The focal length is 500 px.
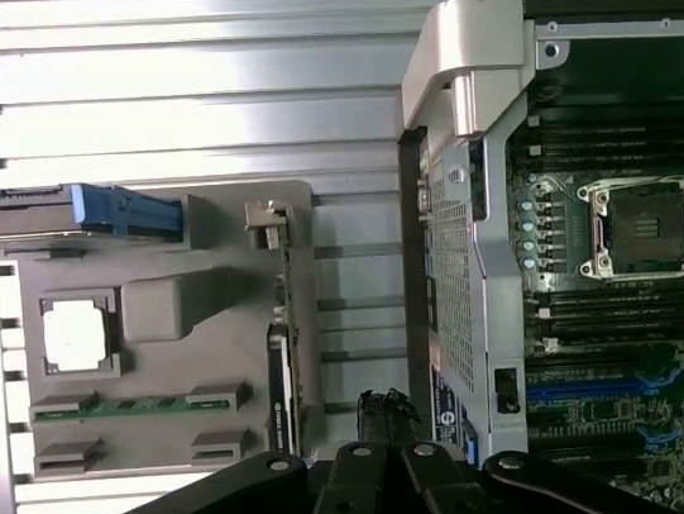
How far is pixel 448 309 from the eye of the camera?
0.288 metres

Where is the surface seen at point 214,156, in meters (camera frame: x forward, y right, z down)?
(0.377, -0.095, -0.075)

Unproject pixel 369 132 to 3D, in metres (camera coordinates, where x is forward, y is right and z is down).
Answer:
(0.374, 0.021, -0.093)

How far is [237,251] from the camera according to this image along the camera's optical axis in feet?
1.225

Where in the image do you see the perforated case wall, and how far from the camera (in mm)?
(459,270), 257 mm

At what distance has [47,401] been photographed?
361 millimetres

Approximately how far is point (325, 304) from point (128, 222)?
0.164 metres

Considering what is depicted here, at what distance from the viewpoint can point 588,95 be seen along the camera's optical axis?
0.335 meters

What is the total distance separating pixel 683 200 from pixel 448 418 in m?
0.235

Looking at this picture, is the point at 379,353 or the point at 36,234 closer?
the point at 36,234

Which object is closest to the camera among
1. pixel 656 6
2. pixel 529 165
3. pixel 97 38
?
pixel 656 6

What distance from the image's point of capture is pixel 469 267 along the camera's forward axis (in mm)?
233

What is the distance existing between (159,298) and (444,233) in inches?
6.22

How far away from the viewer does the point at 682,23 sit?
207 millimetres

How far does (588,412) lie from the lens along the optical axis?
36.1 cm

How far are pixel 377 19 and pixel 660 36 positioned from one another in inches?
8.42

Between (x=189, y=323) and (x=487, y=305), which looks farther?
(x=189, y=323)

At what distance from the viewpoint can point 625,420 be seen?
1.181 feet
